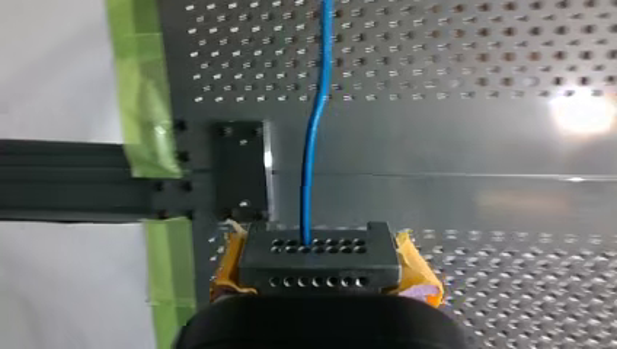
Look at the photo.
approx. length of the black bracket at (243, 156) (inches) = 3.7
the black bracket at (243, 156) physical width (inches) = 2.1
